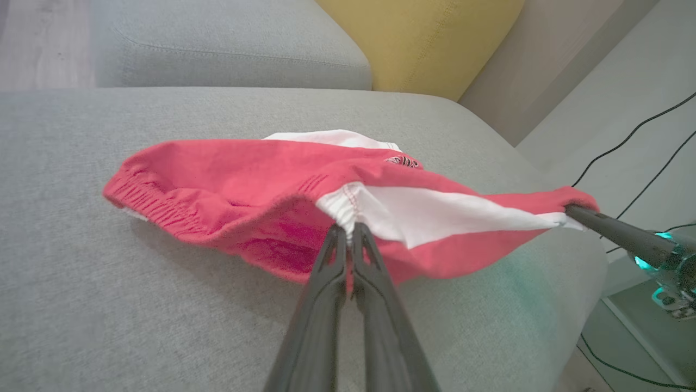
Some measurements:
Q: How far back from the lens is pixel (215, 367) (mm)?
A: About 154 mm.
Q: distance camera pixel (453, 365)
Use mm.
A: About 216 mm from the camera.
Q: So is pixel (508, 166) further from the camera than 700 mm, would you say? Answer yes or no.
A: no
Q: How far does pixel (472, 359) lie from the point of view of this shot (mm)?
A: Looks like 228 mm.
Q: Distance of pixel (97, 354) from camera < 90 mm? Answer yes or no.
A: no
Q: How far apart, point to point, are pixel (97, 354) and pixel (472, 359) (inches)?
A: That's roughly 10.5 in.
